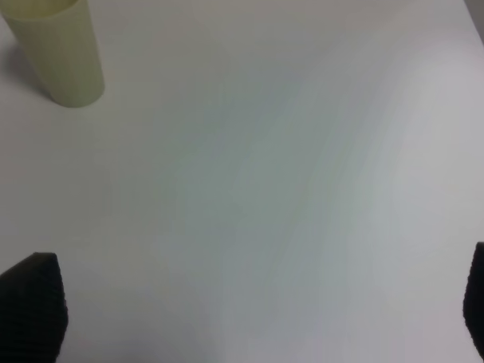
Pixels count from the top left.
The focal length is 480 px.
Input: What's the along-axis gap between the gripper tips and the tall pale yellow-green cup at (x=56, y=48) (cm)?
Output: 31.2 cm from the fingertips.
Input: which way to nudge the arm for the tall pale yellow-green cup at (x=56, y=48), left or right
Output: I'm going with left.
